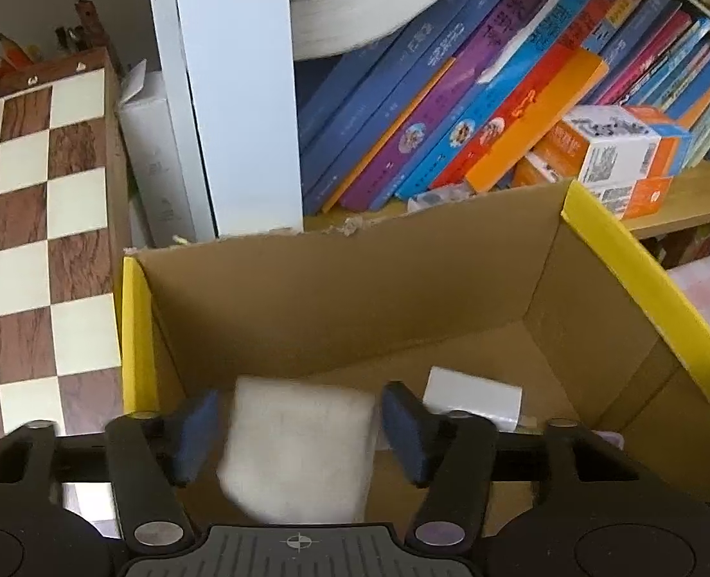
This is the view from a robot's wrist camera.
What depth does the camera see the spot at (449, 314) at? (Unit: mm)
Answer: 285 millimeters
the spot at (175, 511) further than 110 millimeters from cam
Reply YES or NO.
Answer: NO
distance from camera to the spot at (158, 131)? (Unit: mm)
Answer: 238 millimeters
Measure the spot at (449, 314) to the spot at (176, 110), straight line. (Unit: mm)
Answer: 191 millimeters
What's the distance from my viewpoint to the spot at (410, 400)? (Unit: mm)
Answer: 127 millimeters
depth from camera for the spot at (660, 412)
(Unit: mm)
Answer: 202 millimeters
